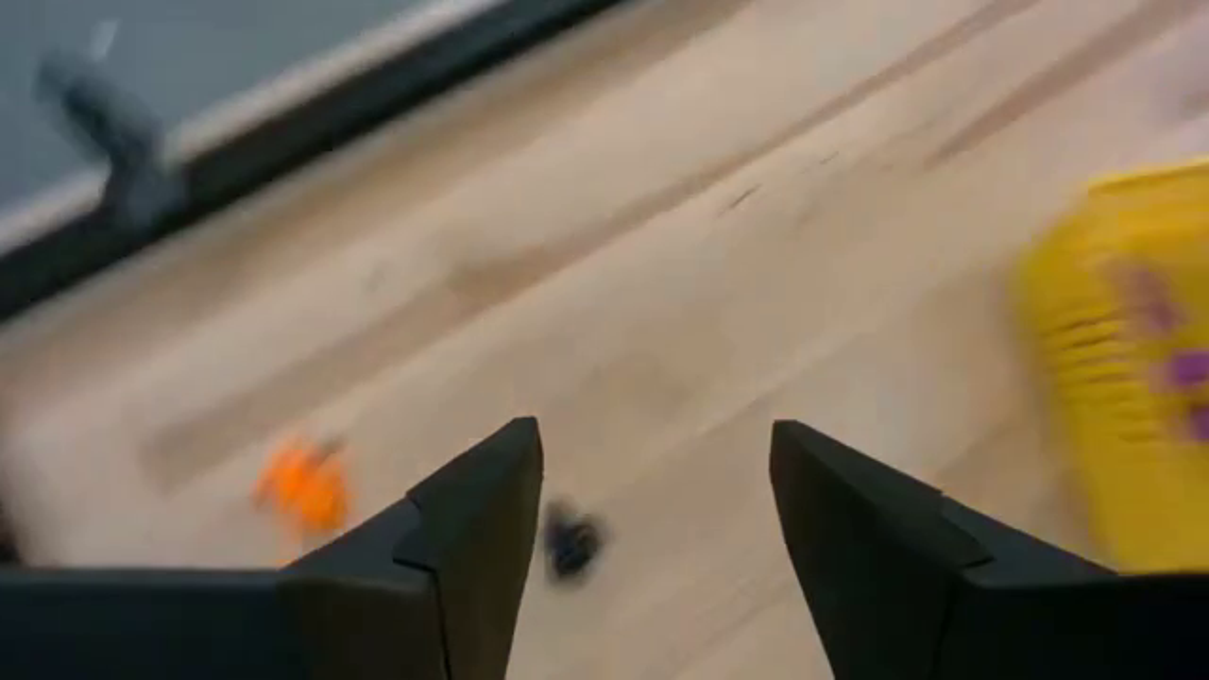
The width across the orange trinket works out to 0.035 m.
